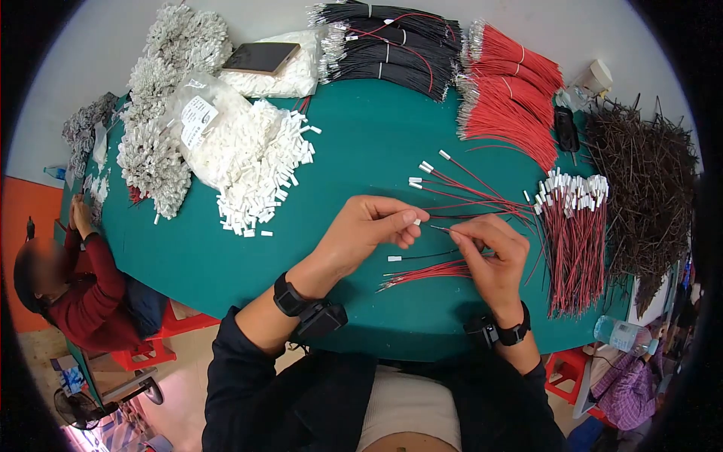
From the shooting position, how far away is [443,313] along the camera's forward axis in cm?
32.3

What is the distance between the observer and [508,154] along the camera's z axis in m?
0.33

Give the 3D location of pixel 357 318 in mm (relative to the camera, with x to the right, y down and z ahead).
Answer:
(2, 133, 333)

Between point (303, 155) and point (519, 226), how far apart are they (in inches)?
14.76

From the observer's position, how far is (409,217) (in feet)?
0.83

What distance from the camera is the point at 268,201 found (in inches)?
13.56

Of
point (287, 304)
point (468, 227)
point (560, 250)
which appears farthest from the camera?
point (560, 250)

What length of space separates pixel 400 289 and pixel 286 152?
0.27 meters

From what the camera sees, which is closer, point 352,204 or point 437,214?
point 352,204

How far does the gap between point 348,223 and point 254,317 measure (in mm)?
177

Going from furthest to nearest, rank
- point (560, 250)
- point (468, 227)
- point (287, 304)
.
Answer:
point (560, 250) → point (287, 304) → point (468, 227)

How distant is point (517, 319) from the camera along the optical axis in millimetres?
230

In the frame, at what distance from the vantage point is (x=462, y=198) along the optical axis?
1.090 ft

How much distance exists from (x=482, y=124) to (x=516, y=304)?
292 mm

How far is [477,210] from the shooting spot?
330mm

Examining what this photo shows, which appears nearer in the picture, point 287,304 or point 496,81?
point 287,304

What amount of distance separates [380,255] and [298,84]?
31.1 centimetres

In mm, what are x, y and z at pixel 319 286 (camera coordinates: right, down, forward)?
(-43, 65, 261)

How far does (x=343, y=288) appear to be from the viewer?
0.34 m

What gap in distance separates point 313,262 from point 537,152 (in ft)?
1.43

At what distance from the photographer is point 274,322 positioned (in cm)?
26.7

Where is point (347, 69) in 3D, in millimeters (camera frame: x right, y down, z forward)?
(-15, -275, 327)
